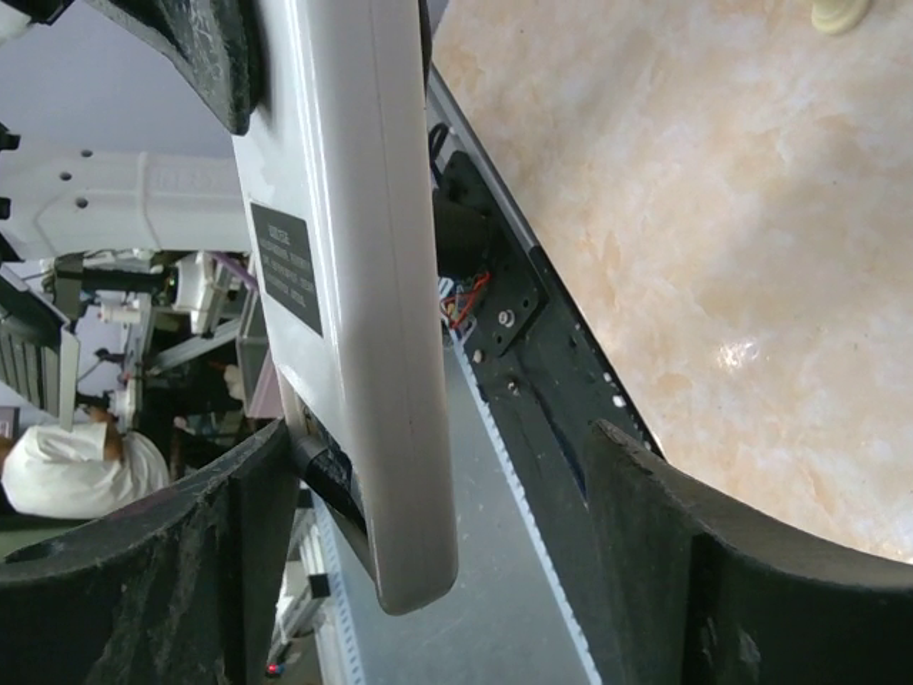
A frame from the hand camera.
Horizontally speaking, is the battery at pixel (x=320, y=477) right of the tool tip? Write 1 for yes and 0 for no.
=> 0
